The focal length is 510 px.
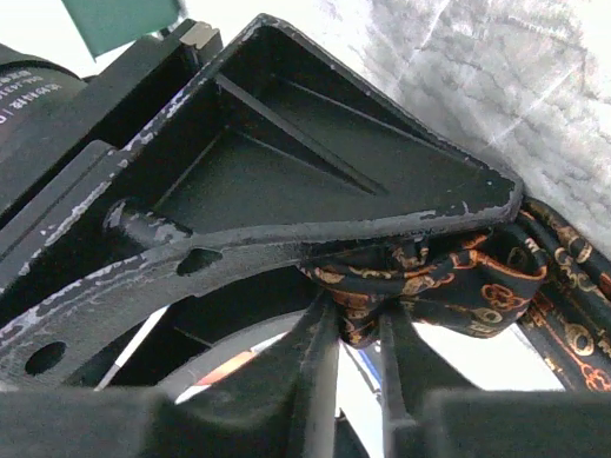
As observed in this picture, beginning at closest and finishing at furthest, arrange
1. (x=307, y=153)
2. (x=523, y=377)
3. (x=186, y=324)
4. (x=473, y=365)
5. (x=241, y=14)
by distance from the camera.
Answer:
(x=307, y=153) → (x=186, y=324) → (x=523, y=377) → (x=473, y=365) → (x=241, y=14)

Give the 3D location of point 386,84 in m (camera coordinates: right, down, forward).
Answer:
(0.028, -0.050, 0.174)

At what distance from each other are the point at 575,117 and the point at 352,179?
0.172 ft

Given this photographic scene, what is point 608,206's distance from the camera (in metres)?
0.103

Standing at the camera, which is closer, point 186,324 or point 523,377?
point 186,324

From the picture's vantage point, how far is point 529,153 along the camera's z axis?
120 millimetres

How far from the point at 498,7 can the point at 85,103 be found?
9.7 cm

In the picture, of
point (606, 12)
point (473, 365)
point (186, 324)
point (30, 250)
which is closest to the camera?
point (606, 12)

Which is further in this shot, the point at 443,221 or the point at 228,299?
the point at 228,299

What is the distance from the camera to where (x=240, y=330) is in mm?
156

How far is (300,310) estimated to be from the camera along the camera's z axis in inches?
6.16

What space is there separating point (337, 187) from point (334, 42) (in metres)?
0.094

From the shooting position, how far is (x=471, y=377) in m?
0.228

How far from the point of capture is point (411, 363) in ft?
0.293

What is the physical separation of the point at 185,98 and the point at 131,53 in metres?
0.026

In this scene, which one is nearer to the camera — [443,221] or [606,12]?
[606,12]

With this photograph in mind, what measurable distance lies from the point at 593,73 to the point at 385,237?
0.057 metres

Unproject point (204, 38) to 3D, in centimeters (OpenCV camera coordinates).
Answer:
(-2.6, -4.9, 13.8)

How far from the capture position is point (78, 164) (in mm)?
114

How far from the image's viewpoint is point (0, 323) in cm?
10.2

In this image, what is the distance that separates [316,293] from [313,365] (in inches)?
2.64

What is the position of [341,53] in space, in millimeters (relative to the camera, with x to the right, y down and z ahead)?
(14, -67, 196)

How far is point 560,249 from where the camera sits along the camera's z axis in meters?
0.116
